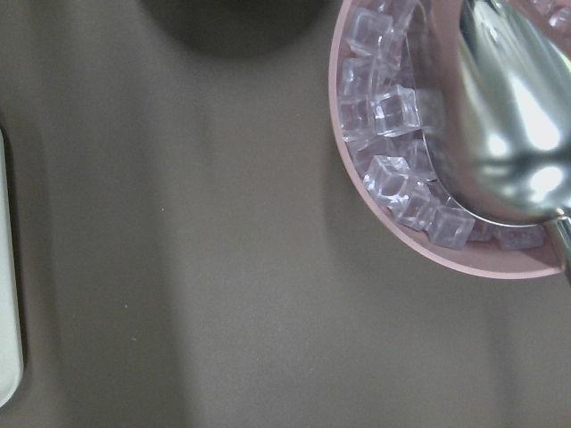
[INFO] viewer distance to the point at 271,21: 282 millimetres
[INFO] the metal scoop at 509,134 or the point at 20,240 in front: the metal scoop at 509,134
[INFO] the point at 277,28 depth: 282 millimetres
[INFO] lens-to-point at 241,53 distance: 283 millimetres
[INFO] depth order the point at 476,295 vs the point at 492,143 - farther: the point at 476,295
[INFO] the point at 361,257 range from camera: 306 millimetres
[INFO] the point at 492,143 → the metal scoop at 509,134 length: 9 millimetres
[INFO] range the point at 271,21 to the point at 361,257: 179 millimetres
